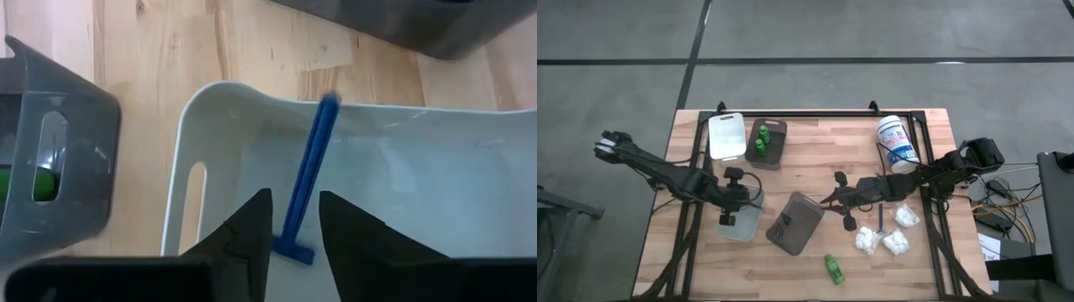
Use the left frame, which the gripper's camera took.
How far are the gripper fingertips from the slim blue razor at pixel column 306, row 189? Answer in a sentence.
Measured at the fingertips, my distance to the slim blue razor at pixel column 306, row 189 is 0.047 m.
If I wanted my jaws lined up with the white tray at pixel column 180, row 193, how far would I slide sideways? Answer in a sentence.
The sideways correction needed to align the end effector with the white tray at pixel column 180, row 193 is 0.053 m left.
